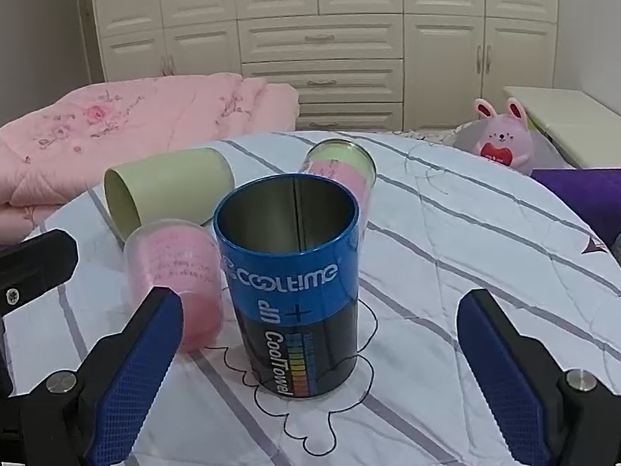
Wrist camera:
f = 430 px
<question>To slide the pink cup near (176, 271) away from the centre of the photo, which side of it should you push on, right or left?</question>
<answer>right</answer>
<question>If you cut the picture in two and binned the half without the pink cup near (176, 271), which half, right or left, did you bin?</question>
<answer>right</answer>
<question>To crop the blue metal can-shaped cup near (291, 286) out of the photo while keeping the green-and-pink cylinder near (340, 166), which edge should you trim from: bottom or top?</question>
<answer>bottom</answer>
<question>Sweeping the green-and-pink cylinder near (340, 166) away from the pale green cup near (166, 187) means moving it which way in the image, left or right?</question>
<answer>right</answer>
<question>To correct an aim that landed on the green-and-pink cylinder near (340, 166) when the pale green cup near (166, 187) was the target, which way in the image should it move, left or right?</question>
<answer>left</answer>
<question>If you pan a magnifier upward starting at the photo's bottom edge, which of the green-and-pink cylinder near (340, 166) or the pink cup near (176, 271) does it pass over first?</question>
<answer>the pink cup</answer>
